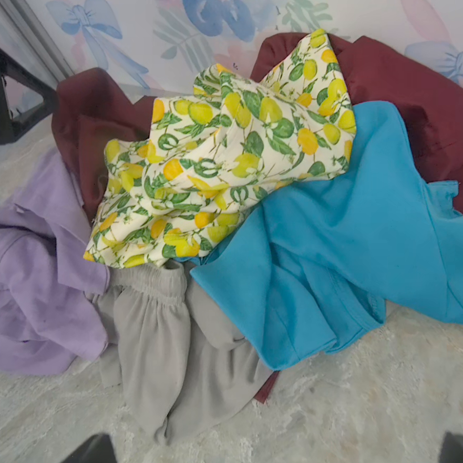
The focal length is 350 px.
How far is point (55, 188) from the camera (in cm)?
36.6
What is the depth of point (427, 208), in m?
0.33
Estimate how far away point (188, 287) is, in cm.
35.0
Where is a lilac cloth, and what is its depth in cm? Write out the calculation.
Pixel: (32, 323)
Edges: (13, 194), (48, 374)
Size in pixels = sqrt((48 - 13)^2 + (374 - 194)^2) = 183 px
Physical size: about 17.9 cm
Distance from the camera = focal length * physical size / size in pixels = 350 * 17.9 / 183 = 34.2 cm
